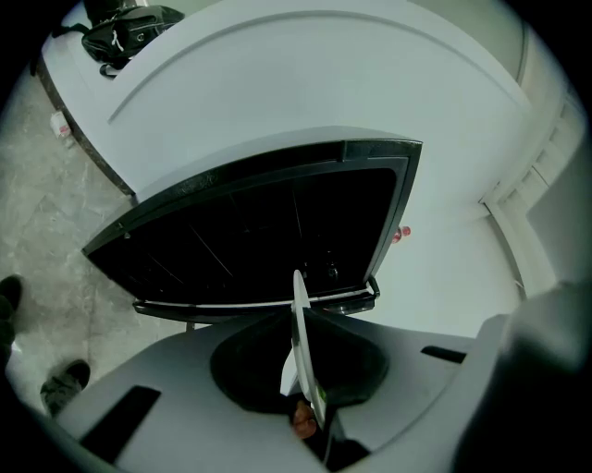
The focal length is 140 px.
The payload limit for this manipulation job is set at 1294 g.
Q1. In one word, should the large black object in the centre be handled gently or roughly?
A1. Gently

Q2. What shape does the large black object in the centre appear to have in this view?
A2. It appears as a four-sided shape with a curved upper edge.

Q3. Which one is farther, camera-wise: the spot located at (269, 232) or the spot at pixel (330, 111)? Answer in JSON.
A3. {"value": "spot located at (269, 232)"}

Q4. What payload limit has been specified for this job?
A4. 1294 g

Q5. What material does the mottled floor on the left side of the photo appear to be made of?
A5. Stone or marble-like tile

Q6. How far from the camera would you say the spot at pixel (228, 311) is in meters? Roughly is fine. Answer in JSON.
A6. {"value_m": 0.36}

Q7. what depth is the spot at pixel (374, 283) at
Give it in meters. Roughly is fine. Answer in JSON.
A7. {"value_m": 0.34}

Q8. How much distance separates the camera from the spot at pixel (369, 128) in meters? Roughly is fine. Answer in JSON.
A8. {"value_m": 0.34}

